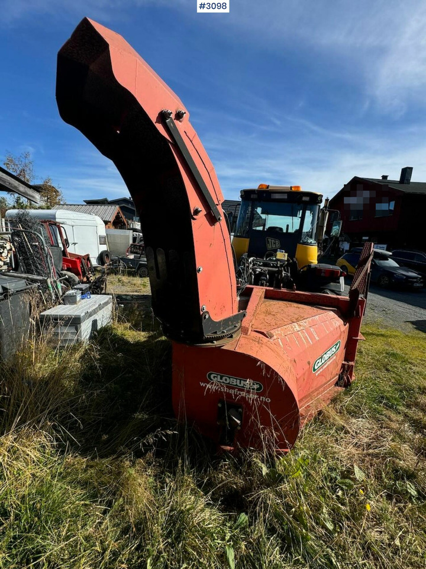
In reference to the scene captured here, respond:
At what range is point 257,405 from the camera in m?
2.04

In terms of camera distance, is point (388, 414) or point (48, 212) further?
point (48, 212)

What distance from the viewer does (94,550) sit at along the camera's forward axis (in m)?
1.68

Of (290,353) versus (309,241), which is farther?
(309,241)

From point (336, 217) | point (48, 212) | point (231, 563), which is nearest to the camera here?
point (231, 563)

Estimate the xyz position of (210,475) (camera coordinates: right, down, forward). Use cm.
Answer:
(-2, 147, 217)

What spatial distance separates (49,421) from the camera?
2.51 m

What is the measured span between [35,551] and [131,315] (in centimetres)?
475

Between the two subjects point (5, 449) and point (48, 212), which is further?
point (48, 212)

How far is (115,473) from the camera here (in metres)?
2.11

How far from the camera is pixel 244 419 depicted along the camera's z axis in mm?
2119

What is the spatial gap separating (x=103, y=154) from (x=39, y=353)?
2557 millimetres

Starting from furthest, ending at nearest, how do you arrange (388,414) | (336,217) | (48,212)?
(48,212) → (336,217) → (388,414)

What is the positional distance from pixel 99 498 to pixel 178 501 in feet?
1.82

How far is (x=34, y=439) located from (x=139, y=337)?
2.65 metres

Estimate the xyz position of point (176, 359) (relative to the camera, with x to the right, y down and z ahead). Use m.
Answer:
(-0.30, 0.61, 2.29)

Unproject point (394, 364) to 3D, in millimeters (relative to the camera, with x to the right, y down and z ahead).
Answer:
(2934, 1293, 4543)

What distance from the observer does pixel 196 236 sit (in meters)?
1.55

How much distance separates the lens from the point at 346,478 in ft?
7.17

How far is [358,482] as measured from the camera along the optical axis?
2.13 meters

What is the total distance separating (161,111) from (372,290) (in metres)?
13.6

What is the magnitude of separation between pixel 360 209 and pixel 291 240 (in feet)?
76.2

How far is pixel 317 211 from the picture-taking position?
557cm
